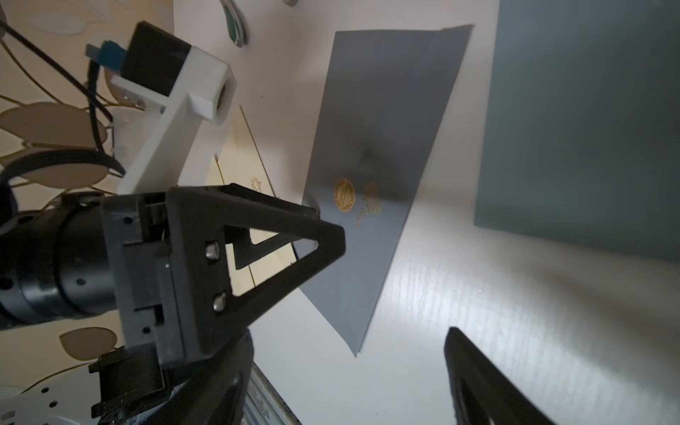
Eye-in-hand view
the surface at (374, 389) / the surface at (441, 382) distance: 6.0 centimetres.
farthest of the surface at (374, 389) and the surface at (446, 153): The surface at (374, 389).
distance the surface at (462, 393) to the surface at (314, 152): 18.1 centimetres.
depth reading for the surface at (314, 152): 21.2 centimetres.
sensor-to-surface at (441, 382) distance: 14.7 centimetres.
the surface at (156, 71) depth estimate: 13.6 centimetres.
measured depth of the surface at (134, 315): 10.0 centimetres.
